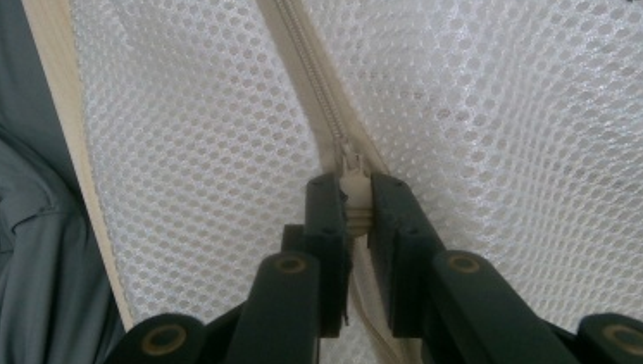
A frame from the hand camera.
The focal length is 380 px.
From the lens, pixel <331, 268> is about 7 cm away.
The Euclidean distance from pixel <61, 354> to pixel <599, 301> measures 25 cm.
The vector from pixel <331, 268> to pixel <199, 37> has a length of 7 cm.
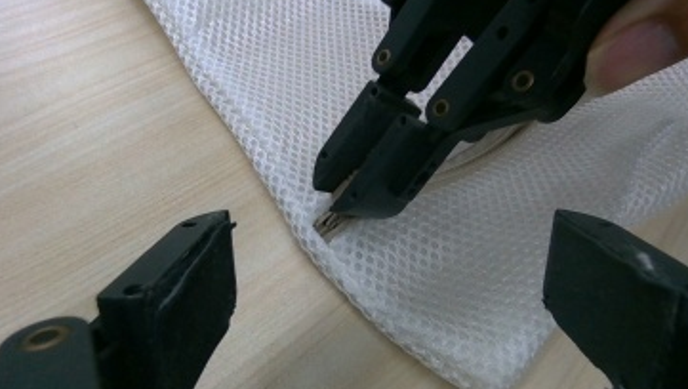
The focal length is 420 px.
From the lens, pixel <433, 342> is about 13 cm away.
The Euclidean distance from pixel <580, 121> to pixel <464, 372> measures 14 cm.
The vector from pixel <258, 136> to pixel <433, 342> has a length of 11 cm.
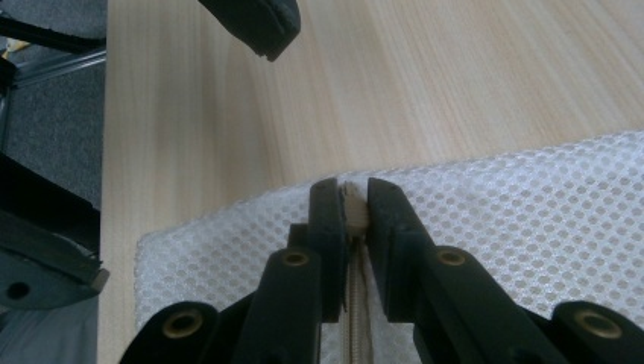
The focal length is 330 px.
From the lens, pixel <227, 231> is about 12 cm away.
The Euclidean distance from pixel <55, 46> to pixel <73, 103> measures 16 cm.
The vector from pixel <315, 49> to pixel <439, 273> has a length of 12 cm.
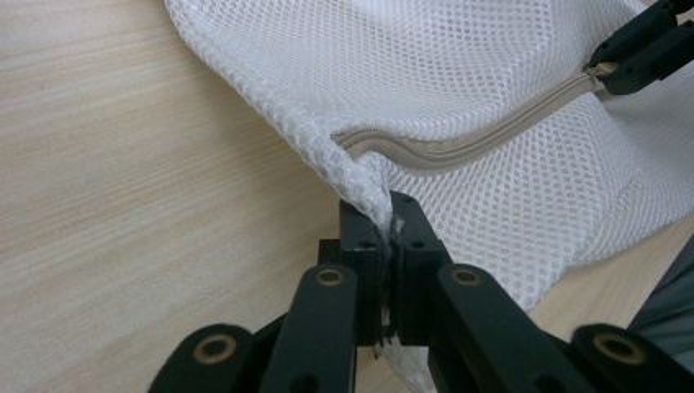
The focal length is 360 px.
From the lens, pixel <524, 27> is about 18 cm away.
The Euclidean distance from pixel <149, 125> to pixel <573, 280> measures 19 cm.
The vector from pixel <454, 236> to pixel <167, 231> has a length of 10 cm.
